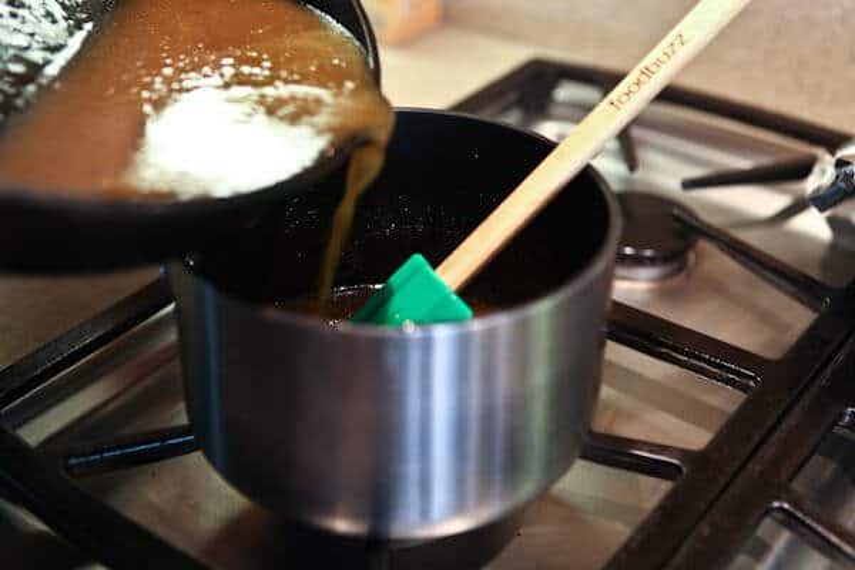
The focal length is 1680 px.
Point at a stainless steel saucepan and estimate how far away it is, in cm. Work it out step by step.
Pixel: (418, 381)
Edge pixels: (208, 458), (619, 223)
Size in the image = sqrt((619 - 208)^2 + (458 - 223)^2) = 473 px
Physical size: about 19.0 cm
Depth = focal length * physical size / size in the image = 1680 * 19.0 / 473 = 67.5 cm
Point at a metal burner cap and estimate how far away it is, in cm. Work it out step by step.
Pixel: (651, 238)
Edge pixels: (644, 193), (656, 280)
Size in the image = sqrt((656 - 644)^2 + (280 - 193)^2) = 88 px
Physical size: about 5.0 cm
Depth = focal length * physical size / size in the image = 1680 * 5.0 / 88 = 95.5 cm
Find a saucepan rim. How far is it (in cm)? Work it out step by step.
Pixel: (463, 325)
Edge pixels: (168, 270), (617, 235)
Size in the image = sqrt((617 - 168)^2 + (270 - 235)^2) = 450 px
Physical size: about 17.5 cm
Depth = focal length * physical size / size in the image = 1680 * 17.5 / 450 = 65.3 cm
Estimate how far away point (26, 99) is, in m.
0.718
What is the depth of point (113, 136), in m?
0.705
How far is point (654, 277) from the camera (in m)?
0.951
